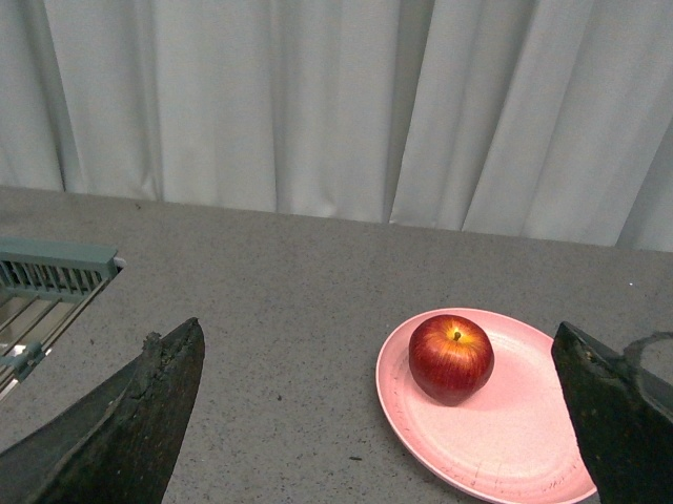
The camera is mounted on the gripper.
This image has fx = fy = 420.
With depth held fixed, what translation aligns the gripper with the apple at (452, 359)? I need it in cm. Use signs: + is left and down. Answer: -9.6, +20.1
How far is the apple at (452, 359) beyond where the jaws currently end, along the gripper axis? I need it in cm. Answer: 20.3
